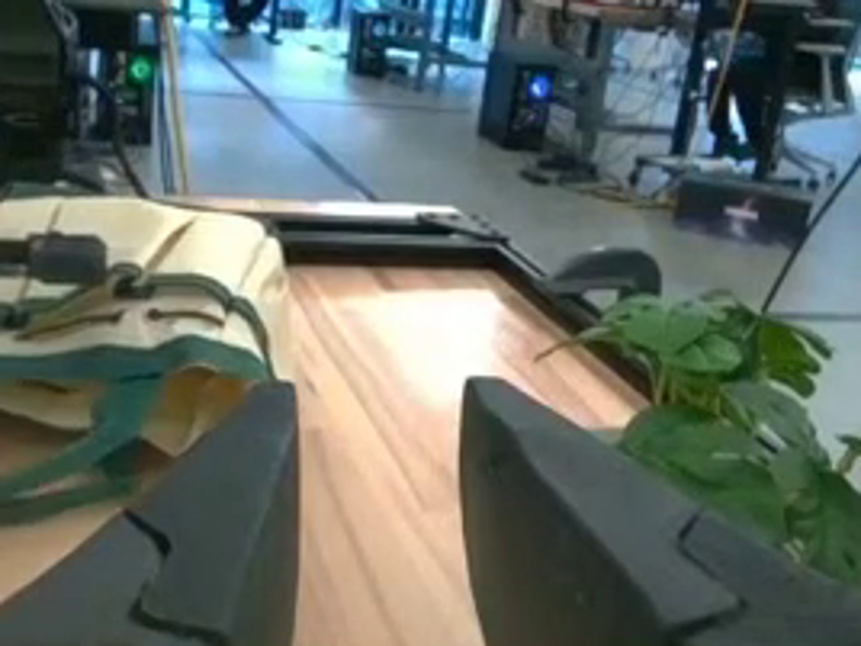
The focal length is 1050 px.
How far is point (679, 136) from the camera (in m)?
4.851
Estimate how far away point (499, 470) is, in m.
0.090
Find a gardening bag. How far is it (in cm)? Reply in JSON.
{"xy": [120, 361], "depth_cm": 42.0}
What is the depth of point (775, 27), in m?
4.485
